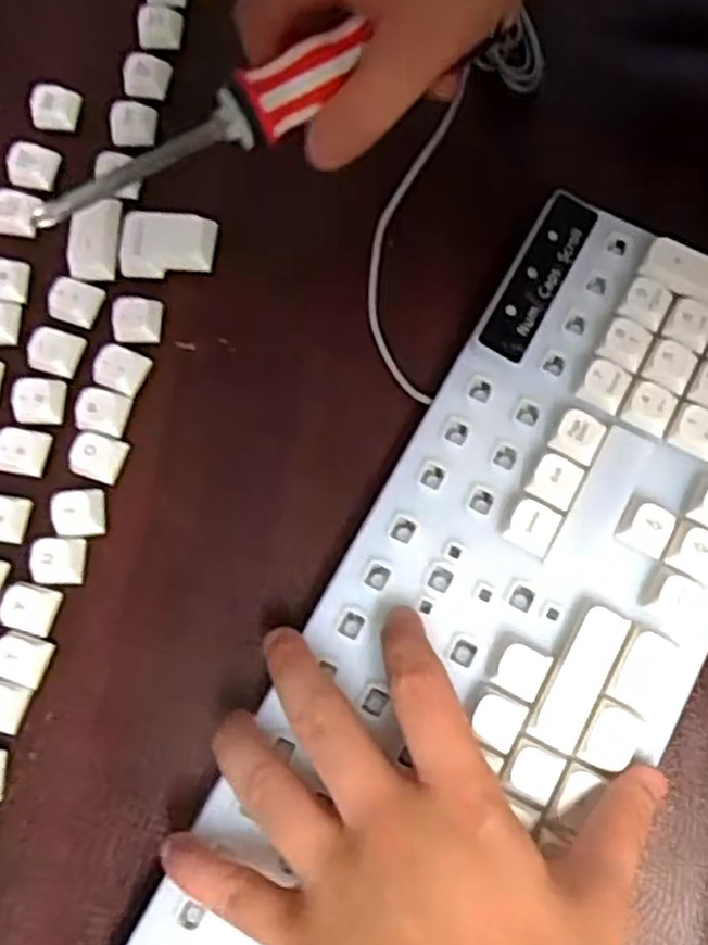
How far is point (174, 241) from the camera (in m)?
0.333
